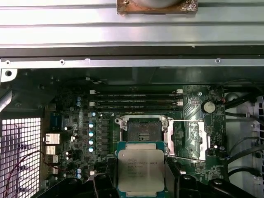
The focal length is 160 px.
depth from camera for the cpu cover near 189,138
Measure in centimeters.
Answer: 28.4 cm
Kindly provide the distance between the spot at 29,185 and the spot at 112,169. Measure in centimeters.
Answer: 17.5 cm
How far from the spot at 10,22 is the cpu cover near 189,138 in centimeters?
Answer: 41.1 cm
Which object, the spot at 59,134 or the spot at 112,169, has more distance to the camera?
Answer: the spot at 59,134
